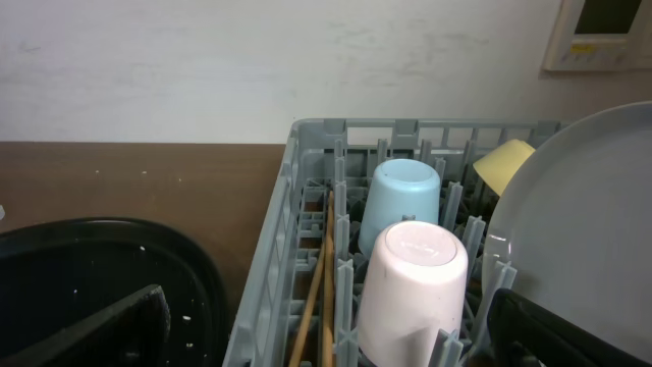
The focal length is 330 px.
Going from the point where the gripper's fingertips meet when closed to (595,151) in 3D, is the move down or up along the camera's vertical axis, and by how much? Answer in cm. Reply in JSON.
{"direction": "up", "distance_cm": 5.7}

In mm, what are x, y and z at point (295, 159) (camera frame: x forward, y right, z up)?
(374, -31, 26)

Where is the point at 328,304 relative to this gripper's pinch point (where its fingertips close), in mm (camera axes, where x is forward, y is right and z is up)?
(182, 5, -67)

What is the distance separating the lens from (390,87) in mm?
574

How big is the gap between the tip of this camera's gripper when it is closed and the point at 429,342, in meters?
0.138

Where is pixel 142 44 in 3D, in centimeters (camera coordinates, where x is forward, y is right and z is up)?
(55.4, -30.6, 23.4)

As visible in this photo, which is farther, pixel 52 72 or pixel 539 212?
pixel 52 72

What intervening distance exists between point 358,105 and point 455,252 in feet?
1.400

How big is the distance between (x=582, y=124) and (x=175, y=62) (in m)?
0.575

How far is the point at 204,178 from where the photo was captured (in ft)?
1.694

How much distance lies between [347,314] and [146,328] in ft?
0.547

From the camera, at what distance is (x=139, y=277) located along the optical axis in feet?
1.082

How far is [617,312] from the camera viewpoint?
228 millimetres

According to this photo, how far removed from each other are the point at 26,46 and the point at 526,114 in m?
0.877

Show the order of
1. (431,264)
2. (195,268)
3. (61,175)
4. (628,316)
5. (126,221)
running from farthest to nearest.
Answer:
(61,175) > (126,221) > (195,268) > (628,316) > (431,264)

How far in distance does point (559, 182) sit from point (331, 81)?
404 mm

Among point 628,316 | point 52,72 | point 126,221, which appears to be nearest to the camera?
point 628,316

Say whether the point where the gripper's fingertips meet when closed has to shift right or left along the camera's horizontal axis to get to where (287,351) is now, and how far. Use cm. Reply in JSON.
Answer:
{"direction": "left", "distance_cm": 2.7}

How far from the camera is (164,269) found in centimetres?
33.9

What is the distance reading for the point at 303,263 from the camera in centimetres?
32.8

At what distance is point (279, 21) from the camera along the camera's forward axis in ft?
1.735

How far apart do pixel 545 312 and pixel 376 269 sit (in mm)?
138

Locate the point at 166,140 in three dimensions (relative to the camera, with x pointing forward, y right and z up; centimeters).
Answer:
(64.1, -30.4, 8.3)

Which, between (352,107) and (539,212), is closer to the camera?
(539,212)

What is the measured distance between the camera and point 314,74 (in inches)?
22.36

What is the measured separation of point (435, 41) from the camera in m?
0.533

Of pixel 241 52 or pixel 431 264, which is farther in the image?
pixel 241 52
